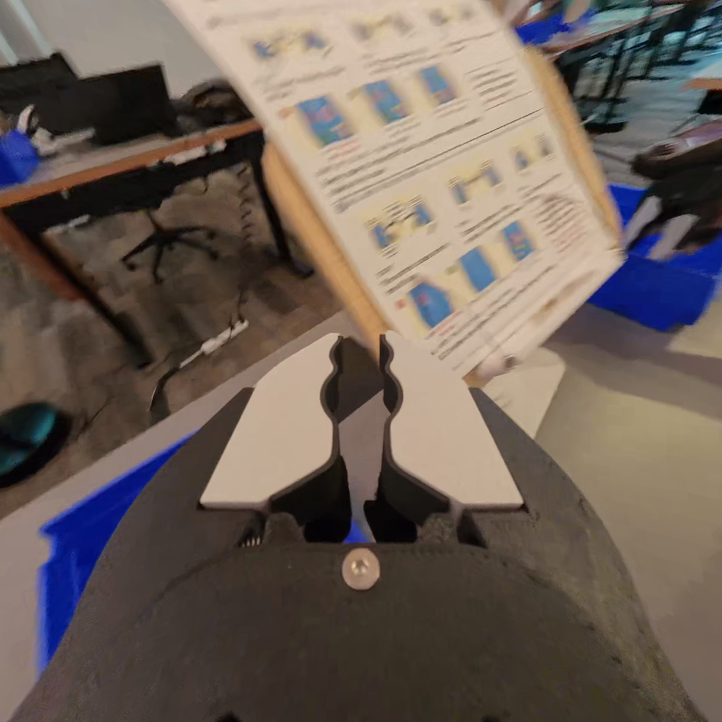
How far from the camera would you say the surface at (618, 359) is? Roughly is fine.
Its depth is about 43 centimeters.
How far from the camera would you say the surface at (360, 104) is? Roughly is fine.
Its depth is about 22 centimeters.
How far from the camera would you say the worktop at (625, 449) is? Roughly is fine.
Its depth is about 35 centimeters.
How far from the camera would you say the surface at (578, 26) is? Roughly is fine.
Its depth is about 252 centimeters.
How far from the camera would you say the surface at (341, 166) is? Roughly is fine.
Its depth is about 20 centimeters.
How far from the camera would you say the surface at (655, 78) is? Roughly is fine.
Its depth is about 418 centimeters.
